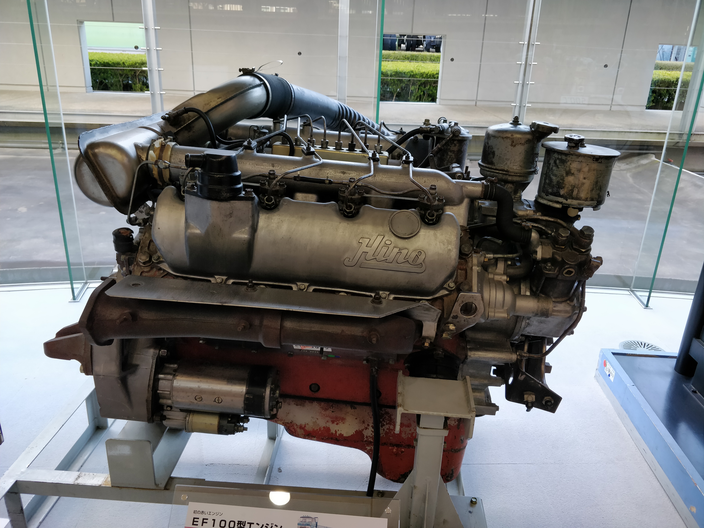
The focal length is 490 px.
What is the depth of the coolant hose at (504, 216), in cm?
113.1
